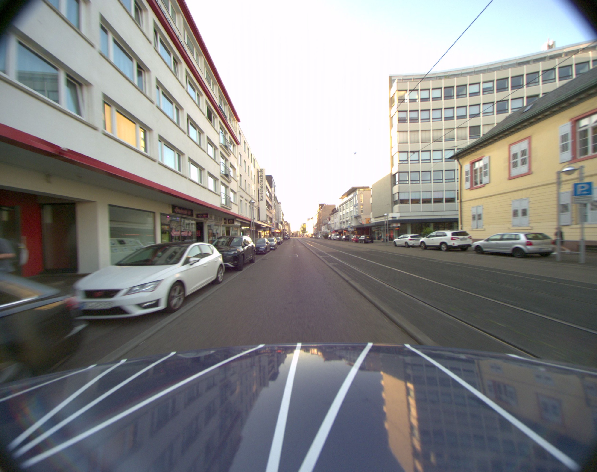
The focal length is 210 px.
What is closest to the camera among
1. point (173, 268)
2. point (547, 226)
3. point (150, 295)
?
point (150, 295)

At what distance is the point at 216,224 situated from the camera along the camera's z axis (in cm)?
1801

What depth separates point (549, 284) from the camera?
6094mm

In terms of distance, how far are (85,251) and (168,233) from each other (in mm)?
4212

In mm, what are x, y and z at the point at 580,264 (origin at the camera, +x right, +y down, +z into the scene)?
(12508, 1166, 9328)

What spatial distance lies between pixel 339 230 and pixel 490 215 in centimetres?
5921

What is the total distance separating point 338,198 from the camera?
76.1 meters

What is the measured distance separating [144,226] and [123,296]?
8087 millimetres

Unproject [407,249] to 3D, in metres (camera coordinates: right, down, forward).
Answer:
(10.77, 1.14, 20.98)

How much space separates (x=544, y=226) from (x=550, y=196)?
1922 millimetres

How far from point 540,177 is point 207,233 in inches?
926

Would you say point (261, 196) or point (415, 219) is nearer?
point (415, 219)

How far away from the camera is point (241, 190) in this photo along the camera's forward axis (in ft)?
89.3

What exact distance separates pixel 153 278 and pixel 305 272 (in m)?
6.04

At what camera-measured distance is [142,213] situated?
943 cm

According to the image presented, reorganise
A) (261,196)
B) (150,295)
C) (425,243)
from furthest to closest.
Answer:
(261,196), (425,243), (150,295)

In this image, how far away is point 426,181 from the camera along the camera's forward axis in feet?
115

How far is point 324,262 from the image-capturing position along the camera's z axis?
12059 mm

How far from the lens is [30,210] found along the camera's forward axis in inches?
273

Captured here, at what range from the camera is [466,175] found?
19.6m

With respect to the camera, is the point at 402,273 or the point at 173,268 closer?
the point at 173,268

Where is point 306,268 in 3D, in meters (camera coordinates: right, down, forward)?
(0.33, 1.52, 10.55)

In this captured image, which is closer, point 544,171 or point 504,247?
point 504,247
